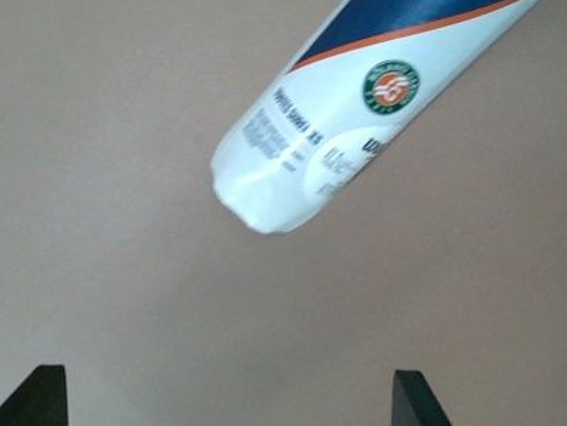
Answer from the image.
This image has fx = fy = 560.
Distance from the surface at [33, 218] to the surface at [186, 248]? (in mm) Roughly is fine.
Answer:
My estimate is 135 mm.
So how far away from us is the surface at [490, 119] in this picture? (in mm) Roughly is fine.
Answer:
342 mm.
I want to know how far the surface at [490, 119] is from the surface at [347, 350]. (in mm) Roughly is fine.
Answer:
Approximately 204 mm.
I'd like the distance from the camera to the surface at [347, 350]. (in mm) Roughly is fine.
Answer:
435 mm from the camera.
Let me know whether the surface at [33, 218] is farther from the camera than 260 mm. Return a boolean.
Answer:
true
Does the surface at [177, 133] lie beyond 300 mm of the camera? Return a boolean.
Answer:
true
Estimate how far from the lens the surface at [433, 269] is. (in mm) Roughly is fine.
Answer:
It's roughly 391 mm from the lens.
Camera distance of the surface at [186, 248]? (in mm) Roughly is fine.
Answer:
I'd estimate 428 mm.
